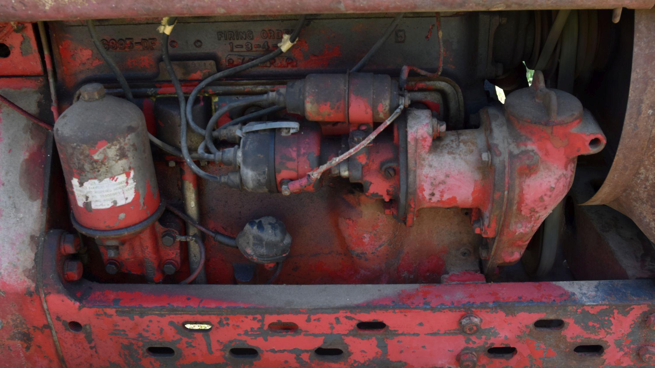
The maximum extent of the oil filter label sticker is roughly 6.4 centimeters.
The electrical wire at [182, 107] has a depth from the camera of 80.2 centimeters.
